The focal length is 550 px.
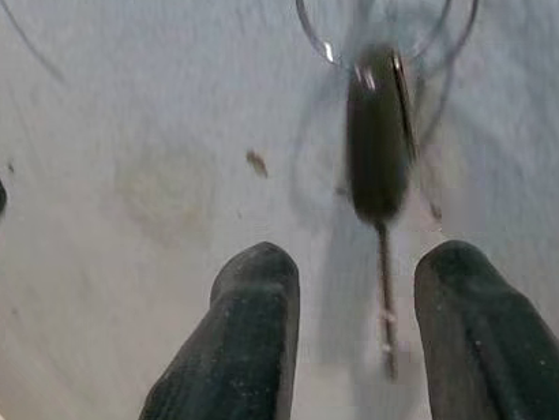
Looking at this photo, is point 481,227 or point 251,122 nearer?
point 481,227

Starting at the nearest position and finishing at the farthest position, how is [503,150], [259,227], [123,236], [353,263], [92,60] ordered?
[503,150]
[353,263]
[259,227]
[92,60]
[123,236]

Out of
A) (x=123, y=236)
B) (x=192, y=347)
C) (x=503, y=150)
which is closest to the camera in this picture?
(x=192, y=347)

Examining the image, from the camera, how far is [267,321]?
2.81 inches

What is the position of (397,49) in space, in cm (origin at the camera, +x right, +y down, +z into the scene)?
(2.4, -3.2, 11.2)

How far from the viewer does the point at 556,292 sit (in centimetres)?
9.8

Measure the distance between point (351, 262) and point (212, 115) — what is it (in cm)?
6.2

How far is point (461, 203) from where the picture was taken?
0.109m

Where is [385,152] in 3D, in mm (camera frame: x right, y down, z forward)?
(23, -12, 117)

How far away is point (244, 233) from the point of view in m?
0.183

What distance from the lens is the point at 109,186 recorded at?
241mm

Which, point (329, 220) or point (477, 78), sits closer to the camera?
point (477, 78)

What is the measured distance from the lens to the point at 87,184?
0.844 ft

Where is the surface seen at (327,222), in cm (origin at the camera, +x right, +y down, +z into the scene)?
(1.3, 0.4, 14.8)

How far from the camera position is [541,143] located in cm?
9.9

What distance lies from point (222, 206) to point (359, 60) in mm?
83

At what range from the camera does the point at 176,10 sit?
0.159 m

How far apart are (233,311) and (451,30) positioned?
0.224ft

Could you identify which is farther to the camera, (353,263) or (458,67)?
(353,263)

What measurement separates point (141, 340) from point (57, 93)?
0.136 meters

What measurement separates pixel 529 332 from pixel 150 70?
142 mm

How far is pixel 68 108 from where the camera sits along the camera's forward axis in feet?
0.773

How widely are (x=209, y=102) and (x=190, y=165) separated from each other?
30mm
